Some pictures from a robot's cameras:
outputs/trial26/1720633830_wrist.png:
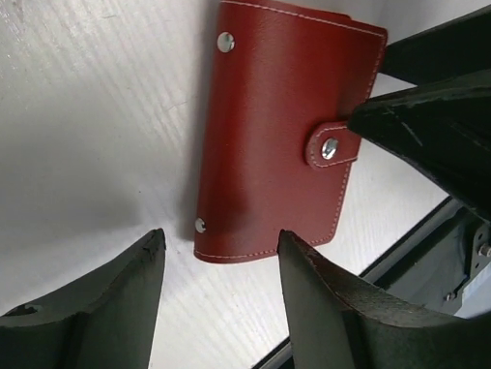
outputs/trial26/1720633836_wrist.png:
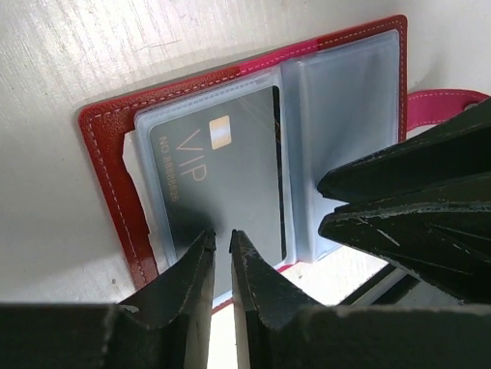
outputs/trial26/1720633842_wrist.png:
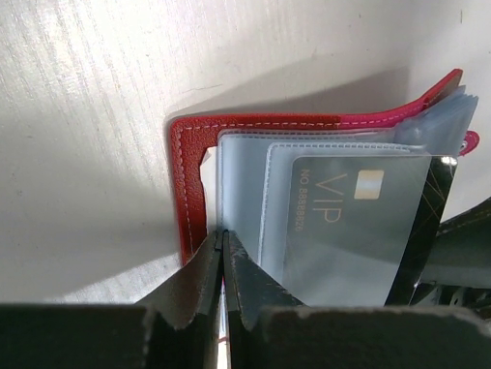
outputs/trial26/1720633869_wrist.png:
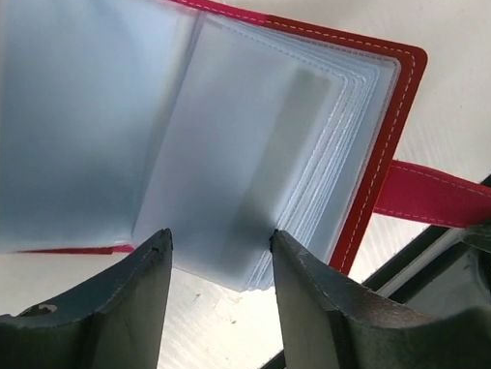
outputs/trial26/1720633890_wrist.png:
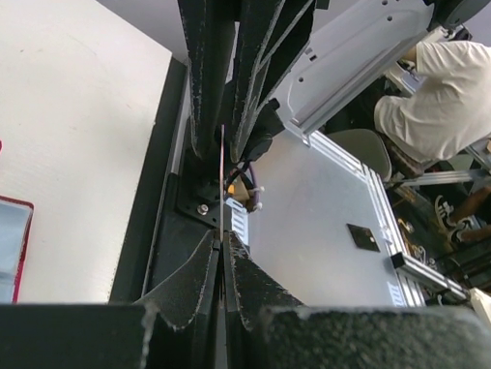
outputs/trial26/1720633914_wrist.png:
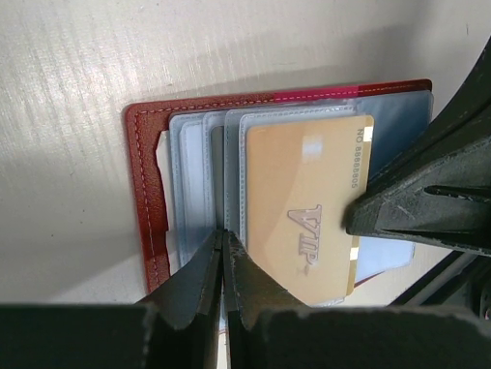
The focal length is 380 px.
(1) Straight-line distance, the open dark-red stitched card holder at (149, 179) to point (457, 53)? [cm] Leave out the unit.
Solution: 23.0
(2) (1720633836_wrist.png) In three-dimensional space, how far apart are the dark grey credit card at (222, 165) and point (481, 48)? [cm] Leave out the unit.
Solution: 18.7
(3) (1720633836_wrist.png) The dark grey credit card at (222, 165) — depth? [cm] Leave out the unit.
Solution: 14.7
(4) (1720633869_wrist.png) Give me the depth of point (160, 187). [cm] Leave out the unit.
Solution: 14.5
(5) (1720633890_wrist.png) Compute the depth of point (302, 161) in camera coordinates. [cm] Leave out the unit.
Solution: 77.1
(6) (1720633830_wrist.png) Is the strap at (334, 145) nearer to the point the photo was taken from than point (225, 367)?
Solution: yes
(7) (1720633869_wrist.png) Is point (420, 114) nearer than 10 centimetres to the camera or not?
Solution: no
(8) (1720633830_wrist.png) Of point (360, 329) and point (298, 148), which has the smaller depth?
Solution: point (360, 329)
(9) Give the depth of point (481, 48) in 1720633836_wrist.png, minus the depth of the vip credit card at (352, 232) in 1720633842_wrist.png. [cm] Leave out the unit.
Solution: 9.3
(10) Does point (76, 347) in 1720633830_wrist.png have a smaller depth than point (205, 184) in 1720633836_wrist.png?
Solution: yes
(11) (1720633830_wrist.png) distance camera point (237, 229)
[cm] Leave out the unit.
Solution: 15.9
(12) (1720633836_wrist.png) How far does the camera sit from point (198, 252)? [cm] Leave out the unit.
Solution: 11.6
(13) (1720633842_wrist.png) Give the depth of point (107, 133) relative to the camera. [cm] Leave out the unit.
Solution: 11.1
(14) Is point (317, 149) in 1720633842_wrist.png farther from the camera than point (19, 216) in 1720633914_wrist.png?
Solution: yes
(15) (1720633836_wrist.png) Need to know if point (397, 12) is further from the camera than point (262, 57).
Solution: yes
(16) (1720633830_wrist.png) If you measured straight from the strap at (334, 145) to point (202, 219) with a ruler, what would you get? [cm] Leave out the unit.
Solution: 6.6
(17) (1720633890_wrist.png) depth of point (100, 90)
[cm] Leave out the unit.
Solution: 49.1
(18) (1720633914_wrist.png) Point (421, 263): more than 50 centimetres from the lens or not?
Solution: no
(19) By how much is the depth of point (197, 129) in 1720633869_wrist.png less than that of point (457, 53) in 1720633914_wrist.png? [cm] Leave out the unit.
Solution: 11.7
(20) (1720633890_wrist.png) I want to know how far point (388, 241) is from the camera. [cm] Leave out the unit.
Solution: 82.9
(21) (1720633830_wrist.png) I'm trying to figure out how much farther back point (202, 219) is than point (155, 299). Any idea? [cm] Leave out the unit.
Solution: 3.2
